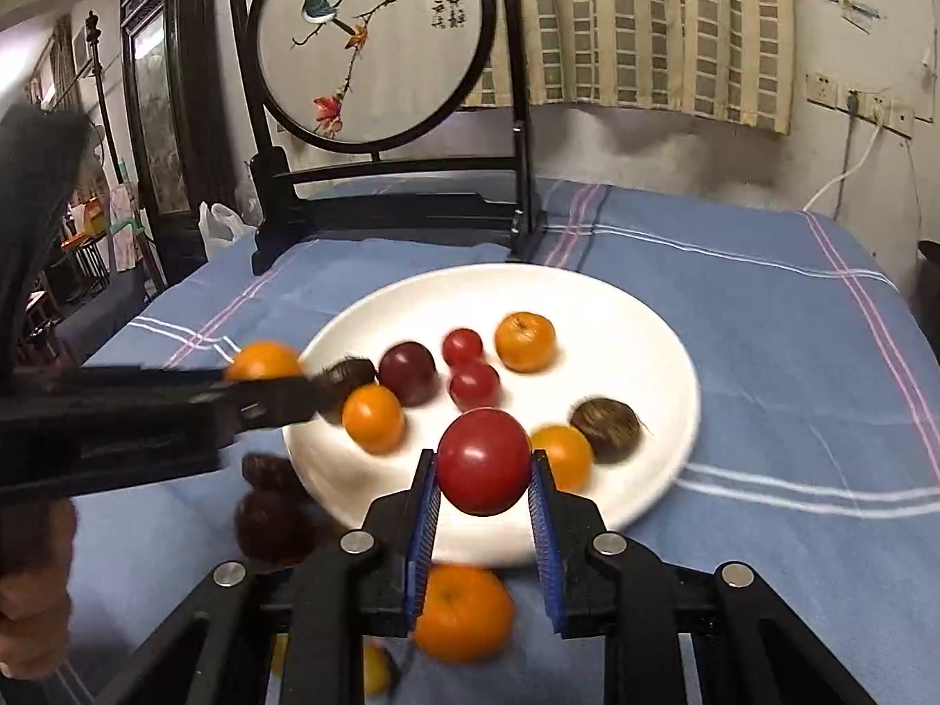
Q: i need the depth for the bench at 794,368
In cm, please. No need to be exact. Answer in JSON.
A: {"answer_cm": 27}
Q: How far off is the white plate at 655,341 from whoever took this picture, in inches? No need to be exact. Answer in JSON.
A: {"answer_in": 11}
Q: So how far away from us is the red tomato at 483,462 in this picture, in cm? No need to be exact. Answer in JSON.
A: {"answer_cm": 11}
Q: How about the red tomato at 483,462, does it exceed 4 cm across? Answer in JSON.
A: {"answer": false}
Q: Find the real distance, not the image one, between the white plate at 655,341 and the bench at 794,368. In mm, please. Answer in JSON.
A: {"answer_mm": 128}
